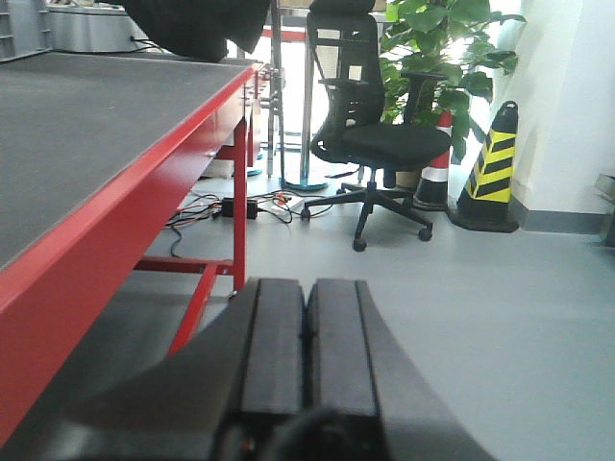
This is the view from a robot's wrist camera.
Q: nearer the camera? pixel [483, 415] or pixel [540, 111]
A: Pixel [483, 415]
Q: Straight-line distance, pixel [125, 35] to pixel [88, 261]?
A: ~155 cm
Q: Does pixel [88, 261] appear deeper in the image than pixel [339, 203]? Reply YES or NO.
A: NO
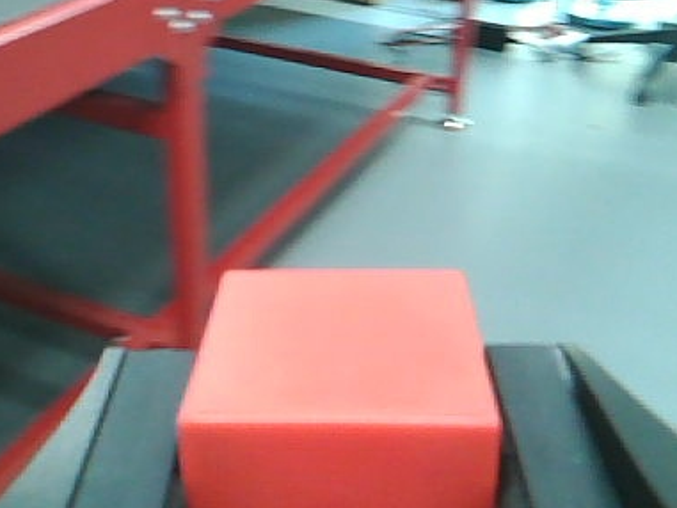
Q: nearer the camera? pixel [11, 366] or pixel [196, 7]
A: Pixel [196, 7]
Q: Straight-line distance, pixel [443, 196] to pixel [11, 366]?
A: ~108 cm
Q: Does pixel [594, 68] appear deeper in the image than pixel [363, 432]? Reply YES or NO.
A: YES
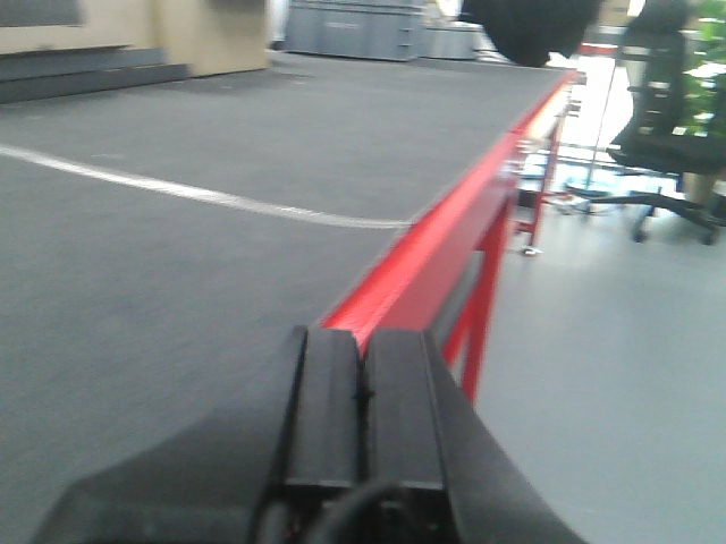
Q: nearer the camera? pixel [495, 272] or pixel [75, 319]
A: Pixel [75, 319]
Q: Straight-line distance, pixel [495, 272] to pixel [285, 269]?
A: ~81 cm
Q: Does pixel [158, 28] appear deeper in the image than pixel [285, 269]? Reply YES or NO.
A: YES
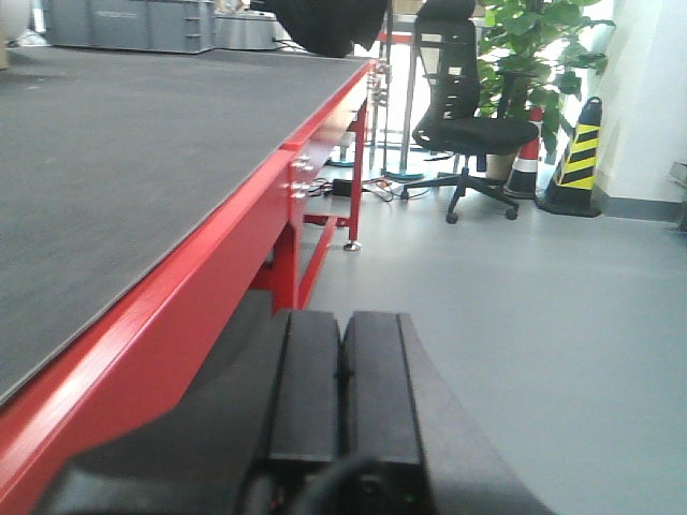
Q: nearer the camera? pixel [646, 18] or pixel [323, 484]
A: Pixel [323, 484]
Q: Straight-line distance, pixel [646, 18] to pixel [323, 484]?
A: ~325 cm
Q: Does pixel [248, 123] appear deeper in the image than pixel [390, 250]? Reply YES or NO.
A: NO
